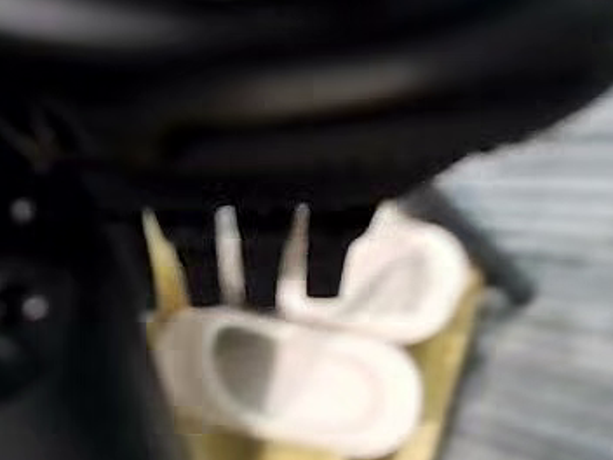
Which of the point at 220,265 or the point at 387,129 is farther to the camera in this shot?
the point at 220,265

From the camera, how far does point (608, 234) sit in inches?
22.85

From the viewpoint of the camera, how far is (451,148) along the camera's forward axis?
65mm

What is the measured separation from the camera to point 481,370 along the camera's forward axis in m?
0.607

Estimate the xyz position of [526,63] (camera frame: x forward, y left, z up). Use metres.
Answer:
(0.056, -0.021, 0.016)

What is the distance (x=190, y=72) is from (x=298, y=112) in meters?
0.011

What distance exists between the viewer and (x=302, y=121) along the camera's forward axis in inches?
2.20

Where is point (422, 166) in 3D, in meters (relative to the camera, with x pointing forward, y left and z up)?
(0.068, -0.014, 0.008)

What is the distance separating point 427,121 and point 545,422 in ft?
1.937

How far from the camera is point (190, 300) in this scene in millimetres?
135

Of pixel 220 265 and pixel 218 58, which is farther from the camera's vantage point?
pixel 220 265

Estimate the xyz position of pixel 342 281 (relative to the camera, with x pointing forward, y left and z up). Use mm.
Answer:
(143, -10, -14)

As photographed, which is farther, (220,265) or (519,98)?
(220,265)

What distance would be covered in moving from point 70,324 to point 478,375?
620 millimetres

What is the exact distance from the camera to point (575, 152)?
24.69 inches

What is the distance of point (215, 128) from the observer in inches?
2.17

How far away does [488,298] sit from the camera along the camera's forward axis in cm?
63.1

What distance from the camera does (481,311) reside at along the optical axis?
0.629 metres

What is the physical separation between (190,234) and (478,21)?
0.220 ft

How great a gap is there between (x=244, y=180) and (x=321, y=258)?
7.0 centimetres
